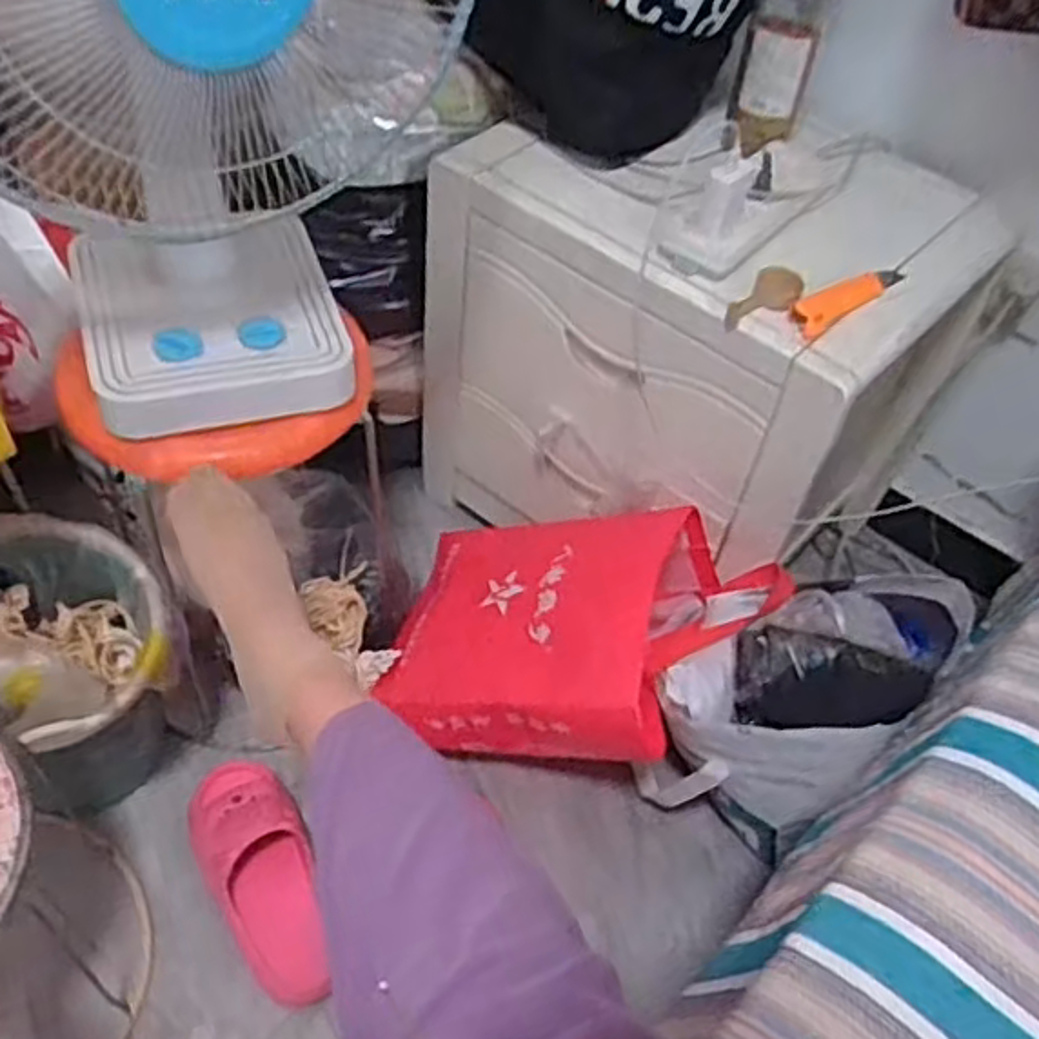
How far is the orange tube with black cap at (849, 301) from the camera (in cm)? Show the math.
Opposite edges: (801, 337), (899, 271)
Actual span ≈ 11.6 cm
Span in pixels = sqrt((899 - 801)^2 + (337 - 271)^2) = 118 px
Focal length ≈ 1020 px
Distance = focal length * actual span / span in pixels = 1020 * 11.6 / 118 = 100.3 cm
